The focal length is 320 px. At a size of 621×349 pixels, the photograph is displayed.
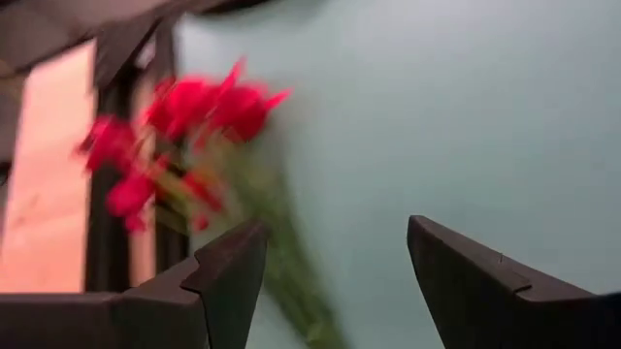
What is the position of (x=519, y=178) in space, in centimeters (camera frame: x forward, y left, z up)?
(16.5, -11.0, -0.1)

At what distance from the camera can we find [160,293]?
5.7cm

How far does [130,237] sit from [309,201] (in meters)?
0.120

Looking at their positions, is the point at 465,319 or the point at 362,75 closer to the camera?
the point at 465,319

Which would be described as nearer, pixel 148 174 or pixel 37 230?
pixel 148 174

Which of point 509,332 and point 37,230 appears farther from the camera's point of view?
point 37,230

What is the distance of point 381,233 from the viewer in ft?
0.576

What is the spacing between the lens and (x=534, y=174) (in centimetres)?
16.4

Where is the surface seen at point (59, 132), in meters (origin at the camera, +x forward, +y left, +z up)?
(0.262, 0.213, 0.038)

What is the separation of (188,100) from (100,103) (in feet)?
0.372

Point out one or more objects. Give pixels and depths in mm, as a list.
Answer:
- blossoms (184, 122): 189 mm

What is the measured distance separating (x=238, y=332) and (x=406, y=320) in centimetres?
11.1

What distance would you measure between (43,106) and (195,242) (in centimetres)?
22.3

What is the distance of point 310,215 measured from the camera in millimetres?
190

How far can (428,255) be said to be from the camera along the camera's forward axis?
90 millimetres

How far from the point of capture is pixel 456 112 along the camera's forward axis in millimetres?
185

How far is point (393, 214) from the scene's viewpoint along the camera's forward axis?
0.581 ft

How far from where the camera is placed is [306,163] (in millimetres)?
201
